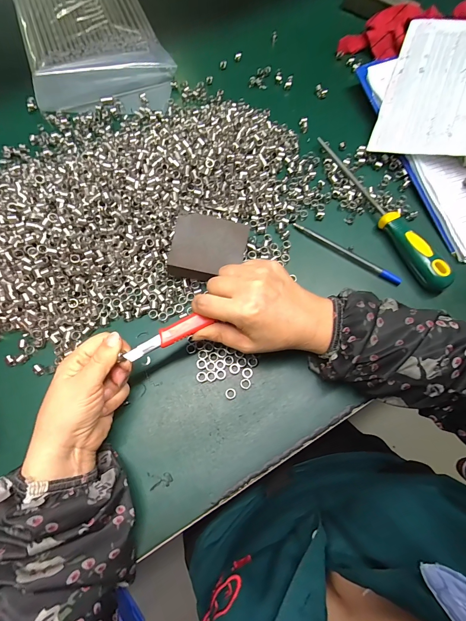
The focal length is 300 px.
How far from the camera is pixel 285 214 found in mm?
380

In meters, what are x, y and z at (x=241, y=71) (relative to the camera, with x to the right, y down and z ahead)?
(0.013, -0.385, 0.486)

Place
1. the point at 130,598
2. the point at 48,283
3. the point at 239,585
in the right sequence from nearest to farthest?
the point at 239,585
the point at 48,283
the point at 130,598

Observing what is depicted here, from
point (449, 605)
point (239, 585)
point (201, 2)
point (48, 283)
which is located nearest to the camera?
point (449, 605)

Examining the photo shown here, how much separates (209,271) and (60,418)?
0.604 ft

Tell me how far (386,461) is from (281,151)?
1.584ft

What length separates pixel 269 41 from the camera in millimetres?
518

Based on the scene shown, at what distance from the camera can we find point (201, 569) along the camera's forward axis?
0.389 meters

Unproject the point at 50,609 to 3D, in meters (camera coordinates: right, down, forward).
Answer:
(-0.128, 0.210, 0.205)

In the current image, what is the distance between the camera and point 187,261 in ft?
1.032

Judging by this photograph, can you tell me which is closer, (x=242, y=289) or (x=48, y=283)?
(x=242, y=289)

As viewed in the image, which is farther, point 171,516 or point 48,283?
point 48,283

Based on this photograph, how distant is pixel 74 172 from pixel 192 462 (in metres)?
0.369

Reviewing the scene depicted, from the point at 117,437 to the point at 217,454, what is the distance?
0.331 ft

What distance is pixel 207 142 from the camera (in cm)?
37.2

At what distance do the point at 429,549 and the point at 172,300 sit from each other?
28.9 cm

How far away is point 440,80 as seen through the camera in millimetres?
391

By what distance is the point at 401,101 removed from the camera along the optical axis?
1.305 ft

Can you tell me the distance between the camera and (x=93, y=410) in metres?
0.239

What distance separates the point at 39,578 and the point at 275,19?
80.9 cm

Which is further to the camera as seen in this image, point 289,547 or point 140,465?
point 140,465

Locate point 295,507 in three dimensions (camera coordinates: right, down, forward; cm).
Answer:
(6.4, 20.1, 30.3)

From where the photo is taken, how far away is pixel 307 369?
0.316 meters
